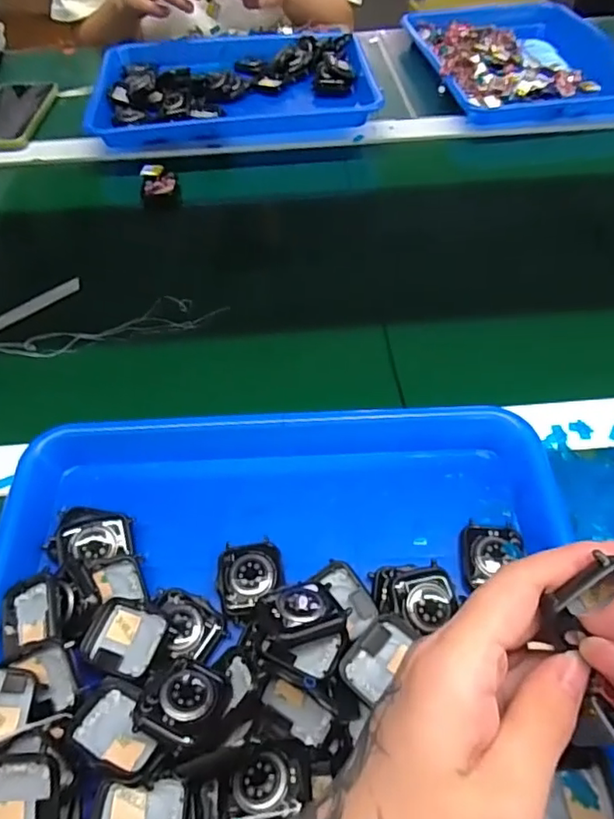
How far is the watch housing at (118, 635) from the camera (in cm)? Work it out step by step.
Opposite edges: (141, 603), (105, 674)
Actual span ≈ 4.2 cm
Span in the image = sqrt((141 - 105)^2 + (674 - 603)^2) = 80 px
Focal length ≈ 580 px
Depth = focal length * actual span / span in the image = 580 * 4.2 / 80 = 30.4 cm
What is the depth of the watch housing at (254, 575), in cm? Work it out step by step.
Opposite edges: (245, 545), (245, 619)
Actual span ≈ 4.3 cm
Span in the image = 619 - 545 = 74 px
Depth = focal length * actual span / span in the image = 580 * 4.3 / 74 = 33.7 cm
